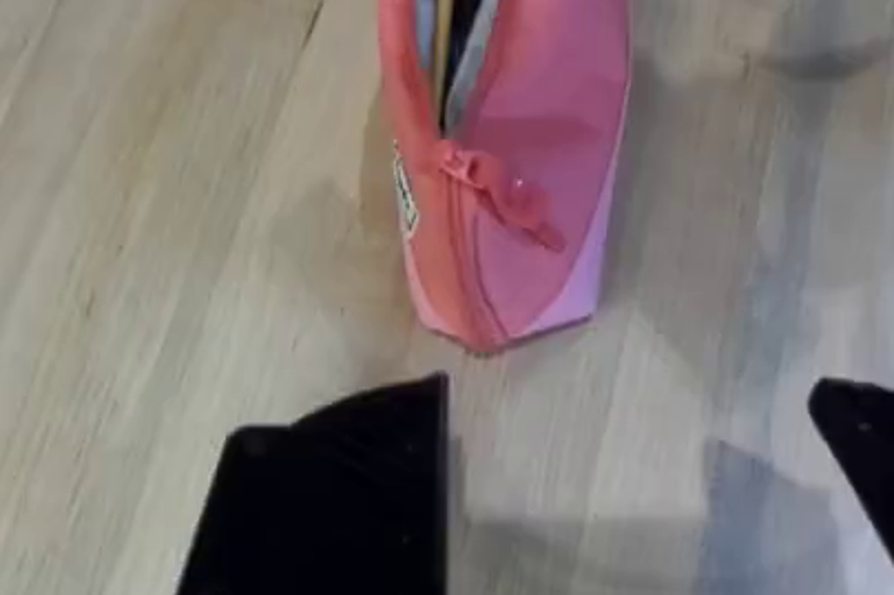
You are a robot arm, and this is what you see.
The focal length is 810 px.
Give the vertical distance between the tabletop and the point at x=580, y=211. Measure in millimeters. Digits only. 41
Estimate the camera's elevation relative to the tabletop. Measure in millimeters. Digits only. 335
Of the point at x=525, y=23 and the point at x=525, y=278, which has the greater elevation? point at x=525, y=23
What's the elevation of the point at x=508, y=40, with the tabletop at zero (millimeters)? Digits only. 76
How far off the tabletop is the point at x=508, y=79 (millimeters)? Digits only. 75
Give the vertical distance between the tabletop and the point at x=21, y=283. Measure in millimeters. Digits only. 0
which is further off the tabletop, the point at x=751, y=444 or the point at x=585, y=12 point at x=585, y=12
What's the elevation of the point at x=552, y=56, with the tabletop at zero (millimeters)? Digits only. 62
